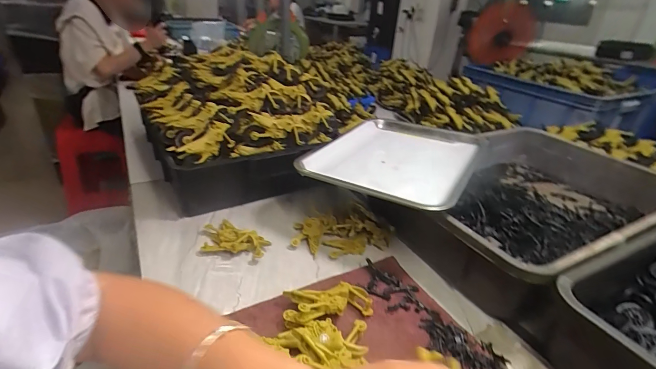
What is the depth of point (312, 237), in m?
0.540
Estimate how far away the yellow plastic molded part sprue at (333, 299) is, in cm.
42.2
